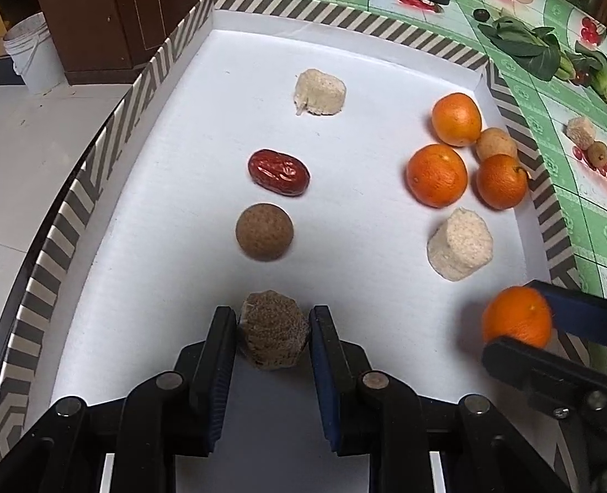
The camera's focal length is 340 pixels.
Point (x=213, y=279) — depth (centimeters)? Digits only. 13.5
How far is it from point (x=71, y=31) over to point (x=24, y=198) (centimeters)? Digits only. 75.4
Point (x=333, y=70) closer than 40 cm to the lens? Yep.
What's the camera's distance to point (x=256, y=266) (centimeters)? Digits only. 14.1
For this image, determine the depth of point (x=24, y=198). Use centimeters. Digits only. 94.7
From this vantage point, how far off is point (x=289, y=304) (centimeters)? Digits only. 11.6
